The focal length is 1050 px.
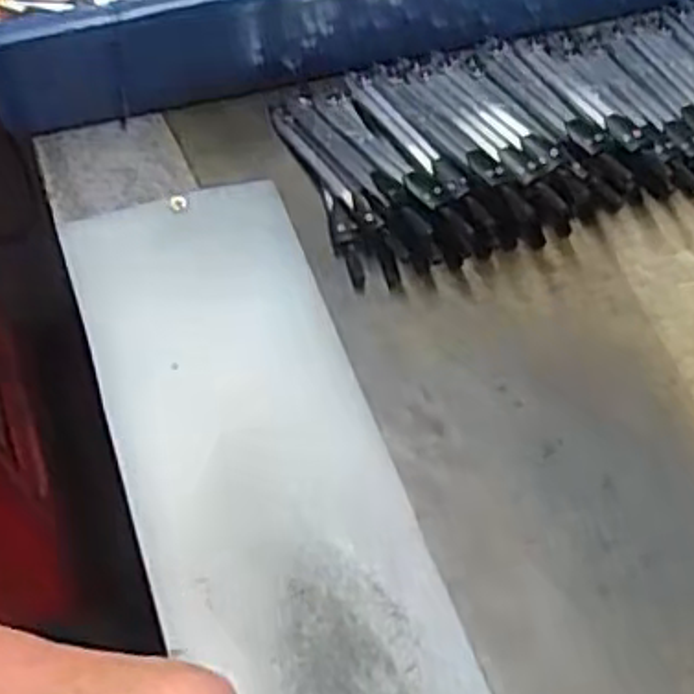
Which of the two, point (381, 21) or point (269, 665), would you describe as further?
point (381, 21)

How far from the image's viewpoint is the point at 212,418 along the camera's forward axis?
1.304ft

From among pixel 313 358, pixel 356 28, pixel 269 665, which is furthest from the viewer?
pixel 356 28

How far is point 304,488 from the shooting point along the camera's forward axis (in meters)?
0.388

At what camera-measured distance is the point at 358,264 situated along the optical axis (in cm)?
45.1

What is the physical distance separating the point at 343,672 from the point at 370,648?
0.46 inches

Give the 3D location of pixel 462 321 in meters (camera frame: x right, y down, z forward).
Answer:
(0.049, -0.011, 0.439)

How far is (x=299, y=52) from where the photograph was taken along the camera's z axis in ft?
1.670

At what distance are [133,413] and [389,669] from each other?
0.128 m

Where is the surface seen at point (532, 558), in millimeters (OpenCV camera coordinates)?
(68, 76, 392)

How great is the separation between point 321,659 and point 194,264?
163 millimetres

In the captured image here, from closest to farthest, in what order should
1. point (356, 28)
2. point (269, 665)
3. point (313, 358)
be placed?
point (269, 665)
point (313, 358)
point (356, 28)

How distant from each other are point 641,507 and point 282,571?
5.39 inches

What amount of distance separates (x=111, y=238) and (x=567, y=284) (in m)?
0.194

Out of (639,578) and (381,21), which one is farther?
(381,21)

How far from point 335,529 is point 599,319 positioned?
148 mm

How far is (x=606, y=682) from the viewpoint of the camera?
1.221 ft

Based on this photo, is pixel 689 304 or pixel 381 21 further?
pixel 381 21

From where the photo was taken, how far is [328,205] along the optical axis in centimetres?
46.2

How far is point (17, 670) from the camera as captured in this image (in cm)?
28.8

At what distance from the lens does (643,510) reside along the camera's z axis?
1.317ft

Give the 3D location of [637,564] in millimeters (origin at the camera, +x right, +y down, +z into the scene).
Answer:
(107, 79, 391)

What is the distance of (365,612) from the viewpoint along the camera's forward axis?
36.9 centimetres
